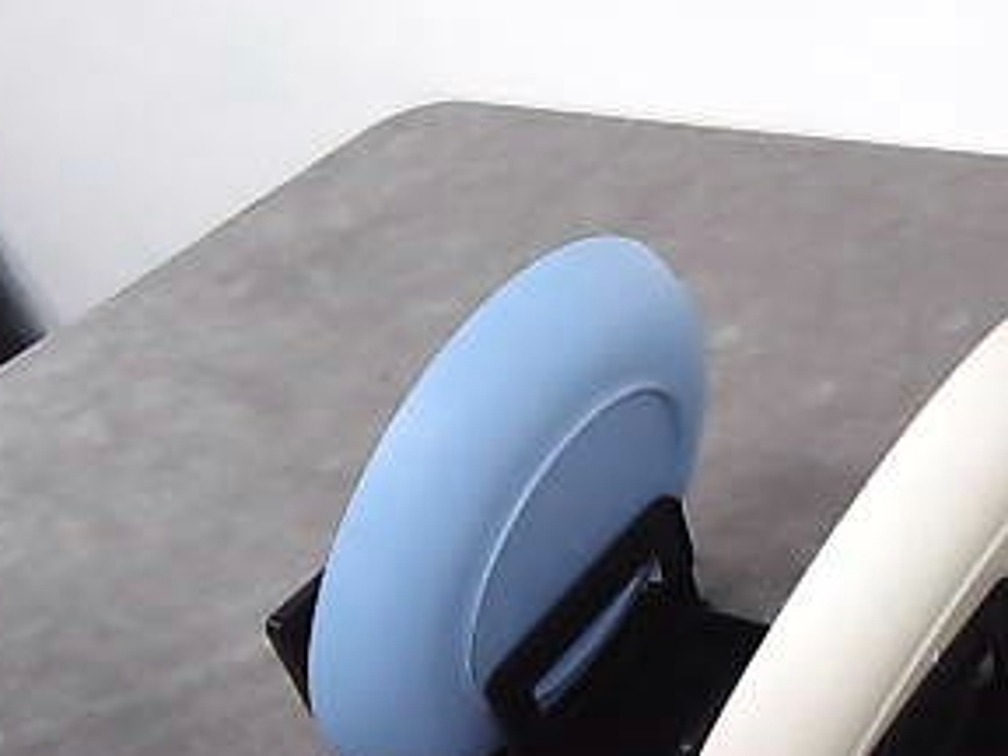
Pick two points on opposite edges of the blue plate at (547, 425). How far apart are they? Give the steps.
Physical size ≈ 18.4 cm
Edge pixels: (329, 744), (667, 271)
Size in the image = √((667 − 329)² + (744 − 271)²) = 581 px
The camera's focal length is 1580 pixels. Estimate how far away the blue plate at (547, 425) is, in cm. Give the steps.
Depth = focal length × physical size / size in the image = 1580 × 18.4 / 581 = 50.0 cm
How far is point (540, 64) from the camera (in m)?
1.045
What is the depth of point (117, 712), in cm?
66.7
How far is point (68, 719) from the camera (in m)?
0.670
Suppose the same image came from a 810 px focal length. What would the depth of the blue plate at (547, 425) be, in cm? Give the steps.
Depth = focal length × physical size / size in the image = 810 × 18.4 / 581 = 25.7 cm
